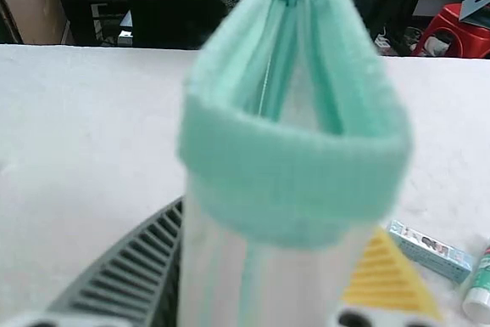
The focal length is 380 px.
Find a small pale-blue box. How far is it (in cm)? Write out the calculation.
Position in the image: (427, 251)
Endpoints: (422, 264), (434, 240)
Size in pixels = √((434 − 422)² + (264 − 240)²) = 27 px
Actual size ≈ 1.9 cm
Distance = focal length × actual size ÷ size in pixels = 380 × 1.9 ÷ 27 = 26.7 cm
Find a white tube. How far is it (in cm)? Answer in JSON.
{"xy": [482, 293], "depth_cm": 24.5}
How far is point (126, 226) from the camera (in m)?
0.279
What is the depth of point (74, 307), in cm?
7.4
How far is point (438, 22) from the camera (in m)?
1.555
